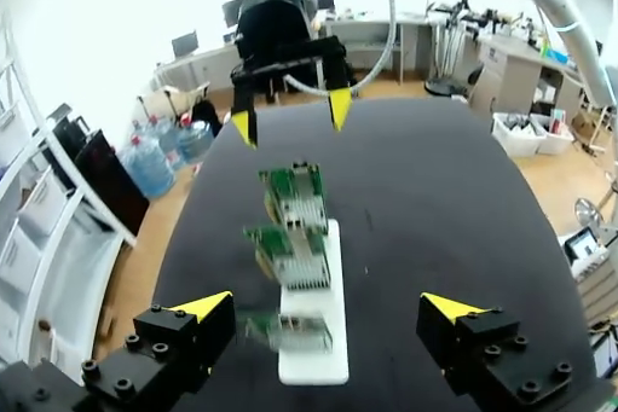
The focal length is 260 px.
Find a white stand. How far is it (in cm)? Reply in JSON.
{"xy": [306, 367], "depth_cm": 24.8}
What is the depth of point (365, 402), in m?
0.216
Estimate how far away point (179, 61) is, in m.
1.870
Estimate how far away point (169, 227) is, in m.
1.416
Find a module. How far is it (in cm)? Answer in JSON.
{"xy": [293, 189], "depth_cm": 27.0}
